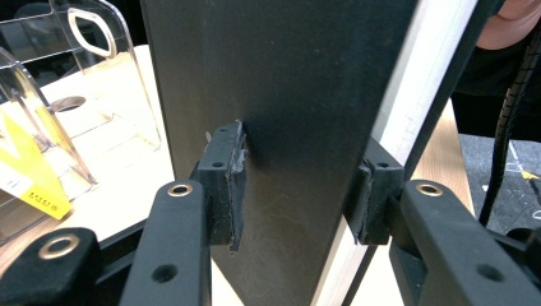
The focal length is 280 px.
how about the spot at pixel [186, 82], is it farther than 30 cm from the camera

No.

What's nearer the camera in this picture, the spot at pixel [533, 179] or the book at [299, 109]?

book at [299, 109]

In this picture, how far from the camera is the spot at pixel [351, 19] in centimetres? A rough figure will do. Digits only.

7

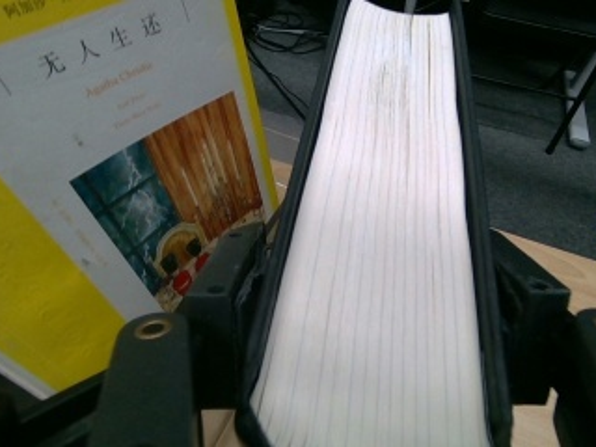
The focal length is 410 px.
how about the yellow book at [71, 187], is it farther than 6.5 cm from the camera

Yes.

What's nearer the camera in this picture, the spot at pixel [123, 226] or the black book at [386, 231]?

black book at [386, 231]

In this picture, how far from the camera is the spot at pixel [522, 86] in centimetres? A rough figure will do. Digits only.

153

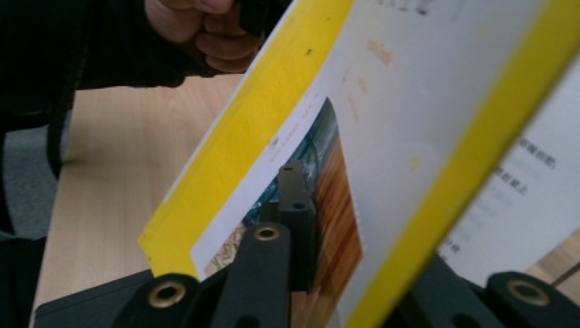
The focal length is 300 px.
how about the spot at pixel [149, 28], is it farther than 14 cm from the camera

Yes.

What's nearer the camera in this picture, the spot at pixel [553, 254] or the spot at pixel [101, 66]?

spot at pixel [101, 66]

In this picture, how far from the camera is the spot at pixel [122, 176] in centimetres? A rough figure will do. Digits only.

32

